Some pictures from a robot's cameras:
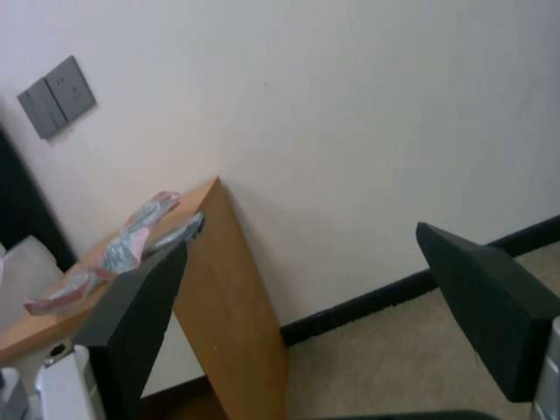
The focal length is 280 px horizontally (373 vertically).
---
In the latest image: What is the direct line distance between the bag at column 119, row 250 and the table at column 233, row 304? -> about 24 cm
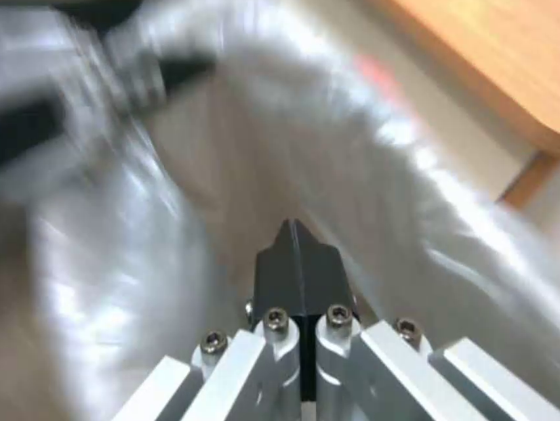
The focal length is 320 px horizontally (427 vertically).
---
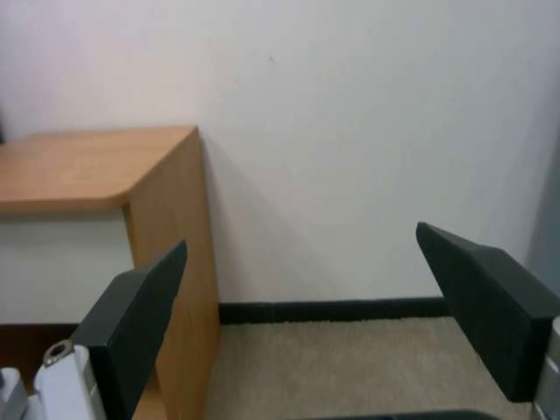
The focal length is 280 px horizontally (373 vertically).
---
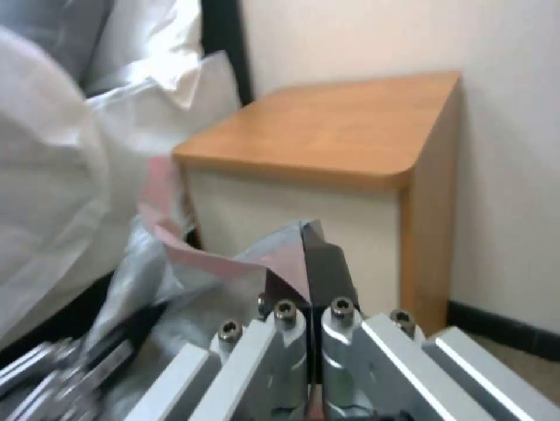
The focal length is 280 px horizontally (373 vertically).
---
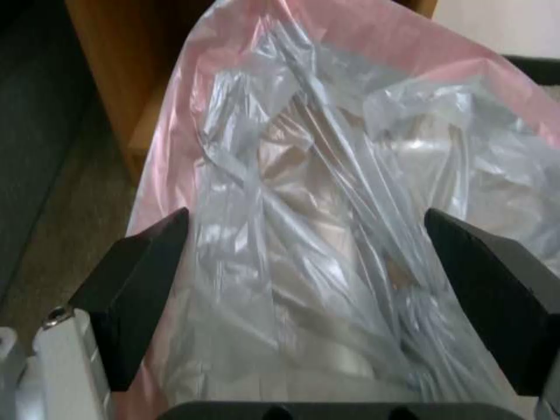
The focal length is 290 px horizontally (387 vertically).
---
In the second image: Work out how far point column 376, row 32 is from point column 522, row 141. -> about 14 cm
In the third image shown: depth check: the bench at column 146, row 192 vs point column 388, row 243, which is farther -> point column 388, row 243
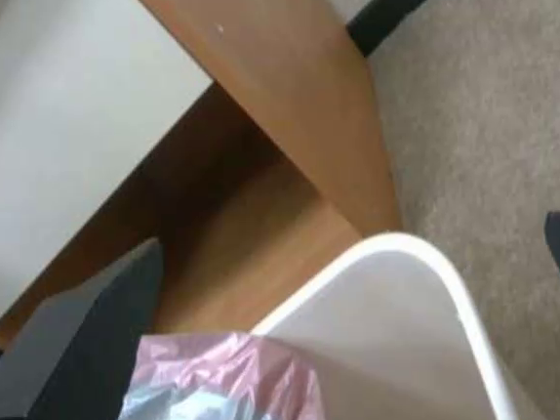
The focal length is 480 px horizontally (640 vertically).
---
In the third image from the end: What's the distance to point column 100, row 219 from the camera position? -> about 40 cm
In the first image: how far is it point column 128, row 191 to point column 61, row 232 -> about 24 cm
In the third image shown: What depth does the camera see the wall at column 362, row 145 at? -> about 67 cm
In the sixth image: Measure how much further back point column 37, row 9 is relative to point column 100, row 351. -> about 24 cm
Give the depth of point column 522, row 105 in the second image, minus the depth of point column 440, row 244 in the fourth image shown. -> -24 cm
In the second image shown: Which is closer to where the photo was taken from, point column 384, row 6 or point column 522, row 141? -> point column 522, row 141
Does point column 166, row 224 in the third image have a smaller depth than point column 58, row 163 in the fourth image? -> nope
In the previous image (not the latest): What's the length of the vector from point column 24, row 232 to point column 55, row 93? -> about 17 cm
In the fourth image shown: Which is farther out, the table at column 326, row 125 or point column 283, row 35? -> point column 283, row 35
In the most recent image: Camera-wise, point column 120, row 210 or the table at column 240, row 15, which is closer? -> the table at column 240, row 15
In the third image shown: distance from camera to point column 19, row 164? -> about 48 cm
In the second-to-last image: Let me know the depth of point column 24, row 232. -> about 40 cm
